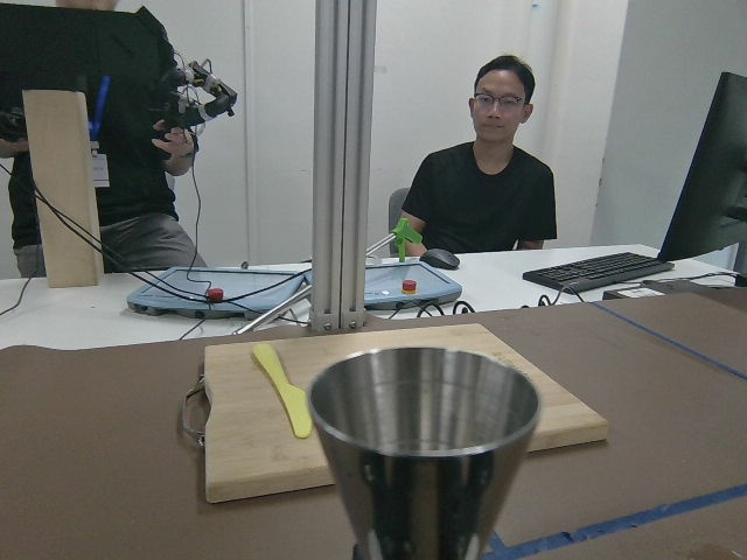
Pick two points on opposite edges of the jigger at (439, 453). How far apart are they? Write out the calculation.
Actual size ≈ 4.1 cm
Edges: (325, 453), (524, 453)
Size in pixels = 524 − 325 = 199 px
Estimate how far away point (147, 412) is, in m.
0.485
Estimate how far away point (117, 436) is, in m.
0.446
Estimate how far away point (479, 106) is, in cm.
168.8
